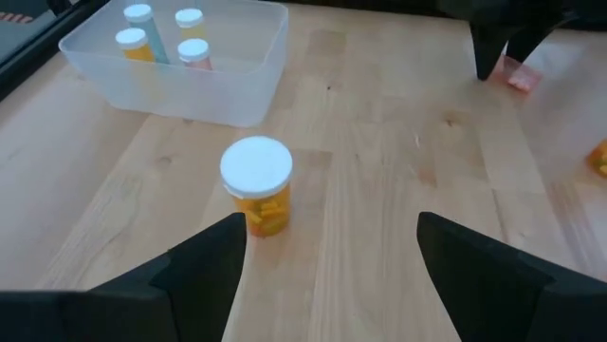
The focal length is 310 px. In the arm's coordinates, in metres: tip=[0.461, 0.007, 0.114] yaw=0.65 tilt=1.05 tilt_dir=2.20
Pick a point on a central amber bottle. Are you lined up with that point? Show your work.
Central amber bottle: at (256, 185)
Spot straight below the gripper: (316, 318)
Offset right in the image ≈ -0.038 m
Offset up in the image ≈ 0.055 m
Image right, in the arm's axes = (cos(yaw), sin(yaw)) = (cos(0.65), sin(0.65)) = (0.796, 0.605)
Image up, in the arm's axes = (-sin(yaw), cos(yaw)) = (-0.605, 0.796)
Move = offset right × image right + offset up × image up = -0.038 × (0.796, 0.605) + 0.055 × (-0.605, 0.796) = (-0.064, 0.021) m
New position = tip + move = (0.461, 0.007) + (-0.064, 0.021) = (0.397, 0.028) m
Length of the move = √((-0.064)² + 0.021²) = 0.067 m
Lined up (within 0.02 m)? 0.067 ≥ 0.02, so no
